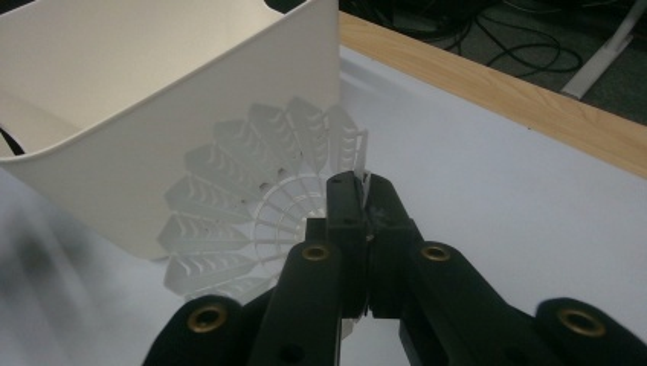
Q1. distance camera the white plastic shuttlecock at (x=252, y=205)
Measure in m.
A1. 0.16

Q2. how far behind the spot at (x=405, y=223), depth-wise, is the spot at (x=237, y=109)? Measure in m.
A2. 0.15

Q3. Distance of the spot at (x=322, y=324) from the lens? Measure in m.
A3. 0.05

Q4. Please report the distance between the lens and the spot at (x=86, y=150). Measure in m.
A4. 0.17

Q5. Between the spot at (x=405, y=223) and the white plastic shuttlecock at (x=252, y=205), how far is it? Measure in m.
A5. 0.10

